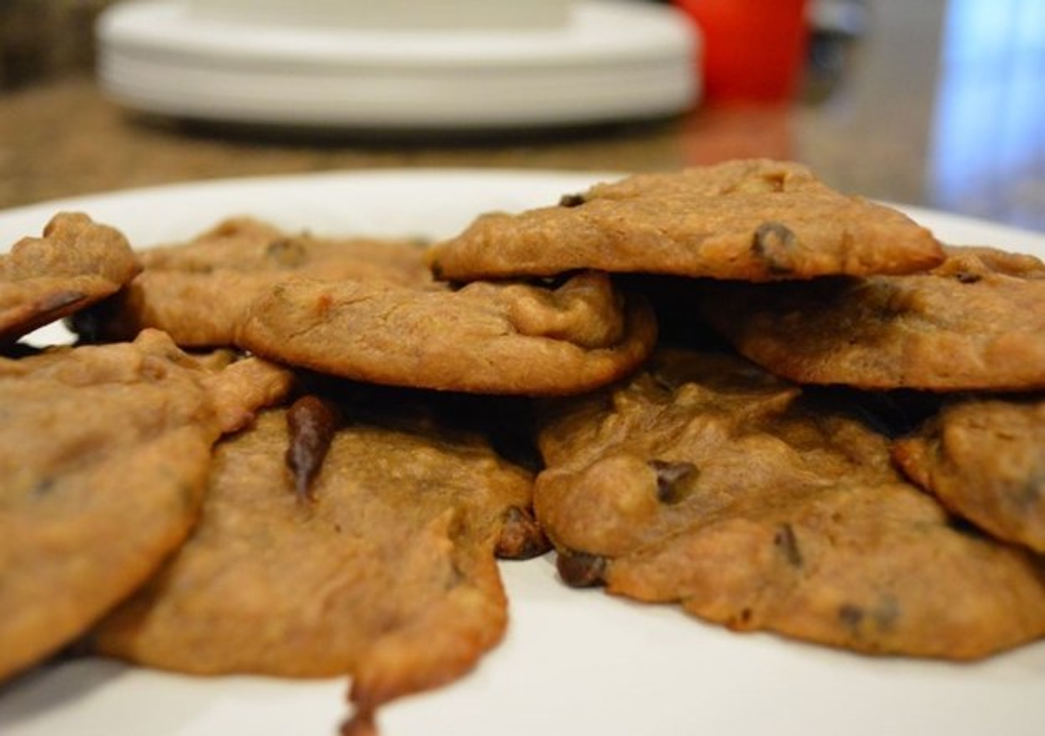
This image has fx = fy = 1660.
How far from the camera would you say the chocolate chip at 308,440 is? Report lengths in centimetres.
About 21.2 centimeters

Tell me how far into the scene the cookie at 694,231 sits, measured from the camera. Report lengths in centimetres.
About 20.8 centimeters

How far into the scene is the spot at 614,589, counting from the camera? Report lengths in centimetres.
About 20.4 centimeters

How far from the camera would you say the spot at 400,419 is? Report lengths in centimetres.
About 23.0 centimeters

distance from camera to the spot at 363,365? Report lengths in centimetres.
About 21.1 centimeters

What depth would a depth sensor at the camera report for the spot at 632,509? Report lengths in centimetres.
About 20.8 centimeters

